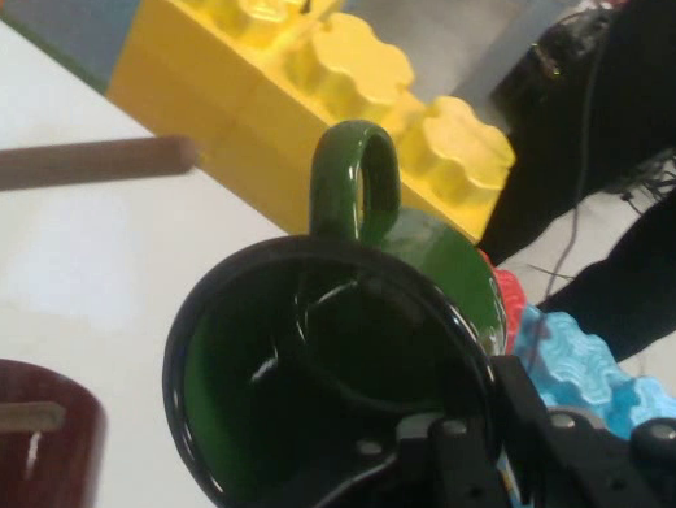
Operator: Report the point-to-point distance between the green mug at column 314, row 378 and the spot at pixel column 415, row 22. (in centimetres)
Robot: The spot at pixel column 415, row 22 lies at a distance from the green mug at column 314, row 378 of about 202.1 cm.
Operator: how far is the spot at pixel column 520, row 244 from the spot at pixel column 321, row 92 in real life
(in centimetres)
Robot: The real-world distance between the spot at pixel column 321, row 92 and the spot at pixel column 520, row 244 is approximately 45.9 cm.
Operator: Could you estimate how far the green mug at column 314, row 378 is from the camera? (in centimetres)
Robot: The image puts the green mug at column 314, row 378 at a depth of 22.9 cm.
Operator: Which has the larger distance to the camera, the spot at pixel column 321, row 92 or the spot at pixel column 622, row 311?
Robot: When the spot at pixel column 321, row 92 and the spot at pixel column 622, row 311 are compared by camera distance, the farther is the spot at pixel column 622, row 311.
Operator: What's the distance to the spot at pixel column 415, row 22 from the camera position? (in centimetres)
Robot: The distance from the camera to the spot at pixel column 415, row 22 is 212.9 cm.
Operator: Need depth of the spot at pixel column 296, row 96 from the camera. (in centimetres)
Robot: Looking through the camera, the spot at pixel column 296, row 96 is about 85.4 cm away.
